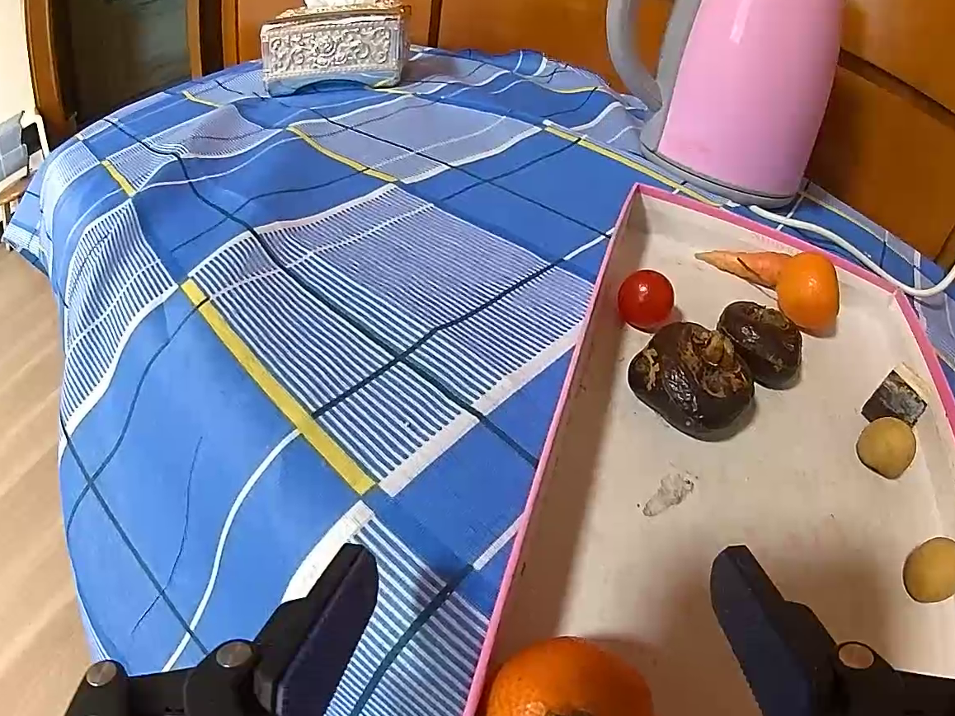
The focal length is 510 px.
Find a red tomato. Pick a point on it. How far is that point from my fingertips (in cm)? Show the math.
Where the fingertips would meet: pixel (541, 541), depth: about 13.1 cm
Red tomato: pixel (646, 297), depth: about 21.3 cm
Ahead = object depth - fingertip depth = 21.3 - 13.1 = 8.2 cm
Right of the fingertips: about 4.6 cm
Down from the fingertips: about -8.3 cm
Straight-line distance = sqrt(ahead^2 + right^2 + down^2) = sqrt(8.2^2 + 4.6^2 + (-8.3)^2) = 12.5 cm
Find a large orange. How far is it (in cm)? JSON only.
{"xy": [568, 715], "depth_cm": 8.6}
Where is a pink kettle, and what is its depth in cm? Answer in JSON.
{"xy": [745, 49], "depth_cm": 26.8}
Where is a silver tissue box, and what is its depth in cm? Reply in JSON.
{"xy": [337, 46], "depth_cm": 42.1}
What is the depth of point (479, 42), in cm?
59.5
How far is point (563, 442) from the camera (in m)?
0.170
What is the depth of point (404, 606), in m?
0.134
